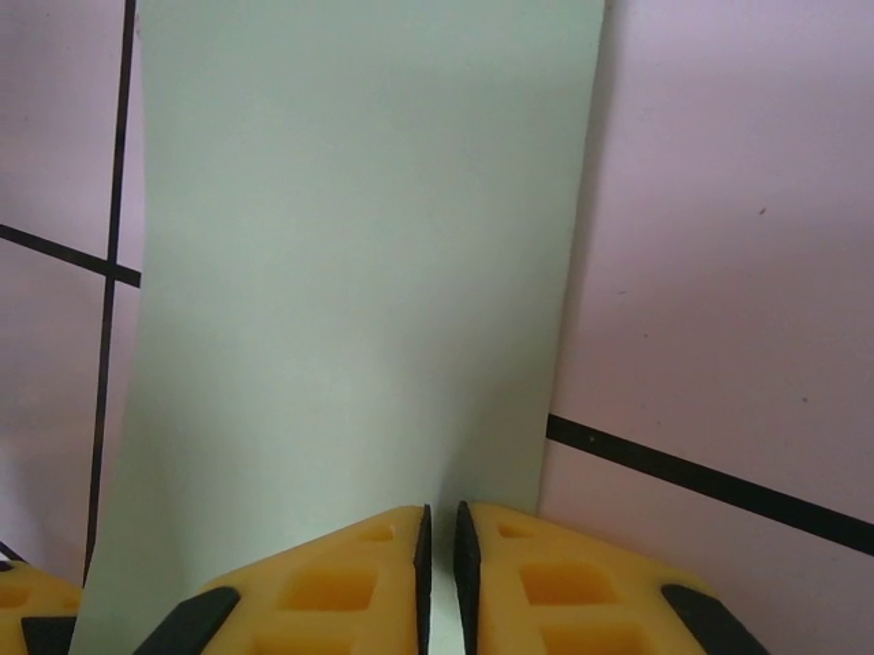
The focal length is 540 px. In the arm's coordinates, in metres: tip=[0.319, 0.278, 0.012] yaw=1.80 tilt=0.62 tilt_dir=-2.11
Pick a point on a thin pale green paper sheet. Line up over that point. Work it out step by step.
Thin pale green paper sheet: pixel (365, 163)
Where the gripper would land: (452, 529)
Gap right in the image: about -0.015 m
Gap up in the image: about 0.065 m
Image right, in the arm's axes = (cos(yaw), sin(yaw)) = (cos(1.80), sin(1.80)) = (-0.227, 0.974)
Image up, in the arm's axes = (-sin(yaw), cos(yaw)) = (-0.974, -0.227)
Move = gap right * image right + gap up * image up = -0.015 * (-0.227, 0.974) + 0.065 * (-0.974, -0.227) = (-0.060, -0.029) m
Goal = tip + move = (0.319, 0.278) + (-0.060, -0.029) = (0.259, 0.249) m
Length of the move = sqrt((-0.060)^2 + (-0.029)^2) = 0.067 m
Lined up before the move (within 0.02 m)? 0.067 >= 0.02, so no
